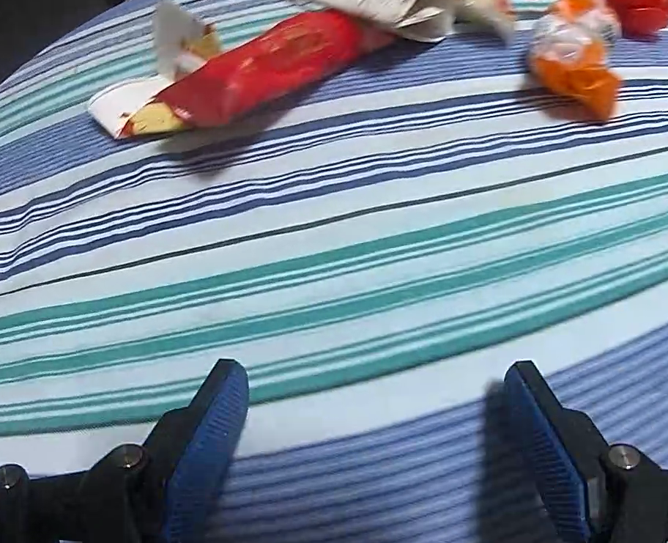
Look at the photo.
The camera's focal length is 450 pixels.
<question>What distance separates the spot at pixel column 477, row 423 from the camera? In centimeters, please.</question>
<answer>Its depth is about 11.8cm.</answer>
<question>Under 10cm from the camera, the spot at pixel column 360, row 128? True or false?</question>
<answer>False</answer>
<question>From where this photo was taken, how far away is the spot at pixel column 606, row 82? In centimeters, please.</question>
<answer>It's roughly 16.6cm from the lens.</answer>
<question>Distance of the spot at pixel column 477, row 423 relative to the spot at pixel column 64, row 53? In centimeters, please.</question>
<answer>Looks like 38.0cm.</answer>
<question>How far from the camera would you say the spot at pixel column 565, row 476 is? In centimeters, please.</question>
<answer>About 7.1cm from the camera.</answer>
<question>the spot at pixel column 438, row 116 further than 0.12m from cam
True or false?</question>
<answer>True</answer>
